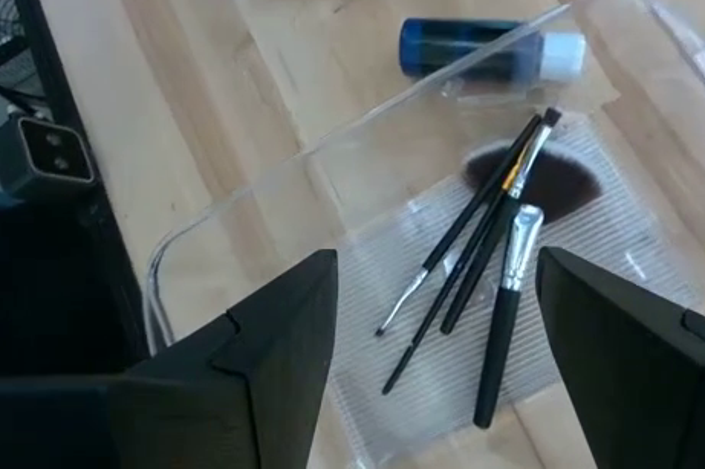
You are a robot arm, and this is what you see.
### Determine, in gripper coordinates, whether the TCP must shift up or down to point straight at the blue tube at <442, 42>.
Up.

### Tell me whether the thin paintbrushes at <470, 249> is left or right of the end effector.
Right.

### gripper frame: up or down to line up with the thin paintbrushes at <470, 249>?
Down.

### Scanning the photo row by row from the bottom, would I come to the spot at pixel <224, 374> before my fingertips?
Yes.

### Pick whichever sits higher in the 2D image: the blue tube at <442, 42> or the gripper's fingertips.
The blue tube at <442, 42>.

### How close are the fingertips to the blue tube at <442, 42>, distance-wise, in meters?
About 0.195 m.

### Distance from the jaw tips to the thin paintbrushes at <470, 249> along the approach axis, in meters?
About 0.150 m.

